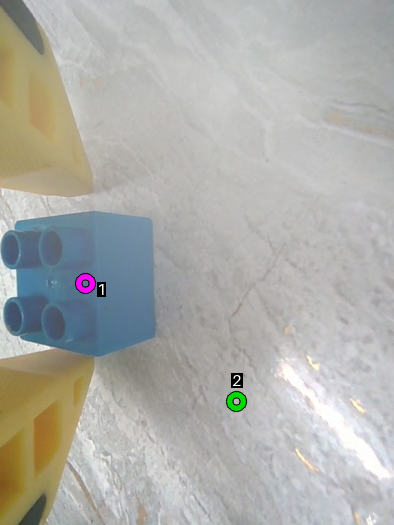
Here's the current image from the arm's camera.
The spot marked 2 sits 7.3 centimetres from the camera.
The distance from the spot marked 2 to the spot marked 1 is 4.3 centimetres.
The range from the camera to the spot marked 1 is 6.9 centimetres.
